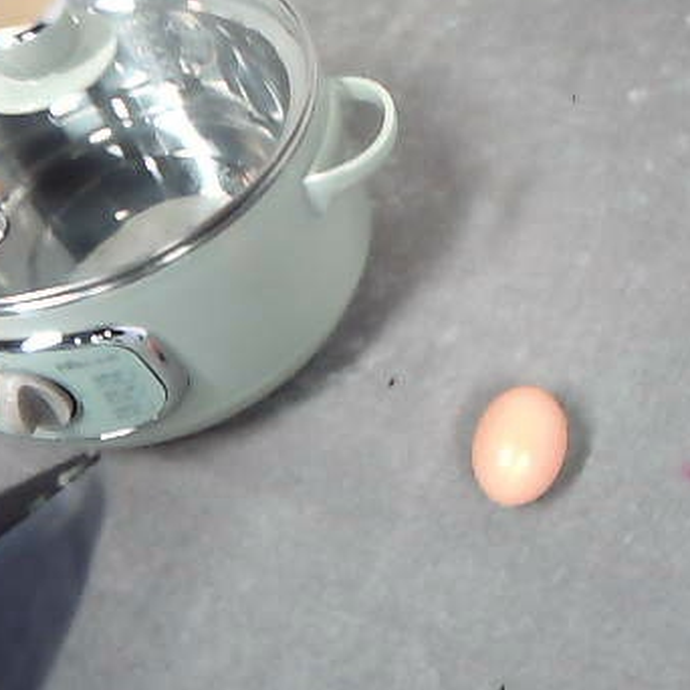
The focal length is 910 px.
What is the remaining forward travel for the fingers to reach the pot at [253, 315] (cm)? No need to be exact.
28
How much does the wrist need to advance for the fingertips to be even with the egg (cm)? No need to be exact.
24
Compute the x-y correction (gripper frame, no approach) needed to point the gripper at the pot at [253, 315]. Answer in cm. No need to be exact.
left 9, down 9
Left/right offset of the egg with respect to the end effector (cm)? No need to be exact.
right 4
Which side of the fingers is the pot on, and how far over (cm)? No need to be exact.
left 9
